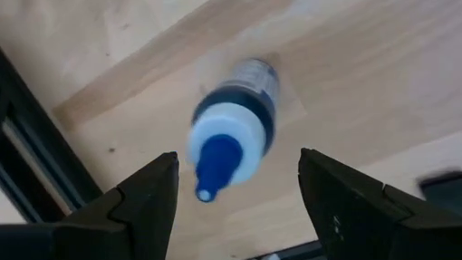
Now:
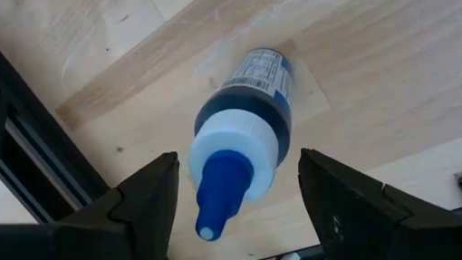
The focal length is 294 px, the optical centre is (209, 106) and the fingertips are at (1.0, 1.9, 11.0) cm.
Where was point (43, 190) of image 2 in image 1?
[35, 190]
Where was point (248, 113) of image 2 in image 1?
[240, 106]
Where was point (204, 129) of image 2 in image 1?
[202, 117]
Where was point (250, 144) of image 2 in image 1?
[242, 131]
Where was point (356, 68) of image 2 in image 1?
[332, 79]
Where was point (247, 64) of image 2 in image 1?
[237, 71]
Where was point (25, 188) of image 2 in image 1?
[18, 189]
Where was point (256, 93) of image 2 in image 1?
[246, 91]
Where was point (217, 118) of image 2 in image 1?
[213, 109]
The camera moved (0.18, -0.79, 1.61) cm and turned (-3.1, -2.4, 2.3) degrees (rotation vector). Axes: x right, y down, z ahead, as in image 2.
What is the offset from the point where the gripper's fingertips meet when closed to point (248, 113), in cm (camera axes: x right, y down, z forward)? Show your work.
Match in image 1: (240, 106)
Lens distortion: small
Without the rotation = (240, 106) rotated by (3.1, 2.4, -2.3) degrees = (252, 89)
Disparity in y = 89 - 113 = -24 px
Pixels from centre = 89 - 106 = -17 px
Depth = (focal length * move down - pixels from centre * move ahead) / disparity = (294 * (-0.79) - (-17) * 1.61) / (-24) = (-232.26 - (-27.37)) / (-24) = -204.89 / (-24) = 8.5 cm
Right of the camera = (x - centre x) * depth / focal length = (248 - 209) * 8.5 / 294 = 1.1 cm
Down from the camera = (y - centre y) * depth / focal length = (113 - 106) * 8.5 / 294 = 0.2 cm
Offset = (right, down, depth) - fingertips = (1.1, 0.2, 8.5) - (1.0, 1.9, 11.0) = (0.1, -1.7, -2.5) cm
Between the fingers? no
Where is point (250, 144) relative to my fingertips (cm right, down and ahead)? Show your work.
Match in image 1: (242, 131)
Lens distortion: small
Without the rotation = (242, 131) rotated by (3.1, 2.4, -2.3) degrees = (255, 114)
Disparity in y = 114 - 144 = -30 px
Pixels from centre = 114 - 106 = 8 px
Depth = (focal length * move down - pixels from centre * move ahead) / disparity = (294 * (-0.79) - 8 * 1.61) / (-30) = (-232.26 - 12.88) / (-30) = -245.14 / (-30) = 8.2 cm
Right of the camera = (x - centre x) * depth / focal length = (250 - 209) * 8.2 / 294 = 1.1 cm
Down from the camera = (y - centre y) * depth / focal length = (144 - 106) * 8.2 / 294 = 1.1 cm
Offset = (right, down, depth) - fingertips = (1.1, 1.1, 8.2) - (1.0, 1.9, 11.0) = (0.1, -0.8, -2.8) cm
Between the fingers? maybe
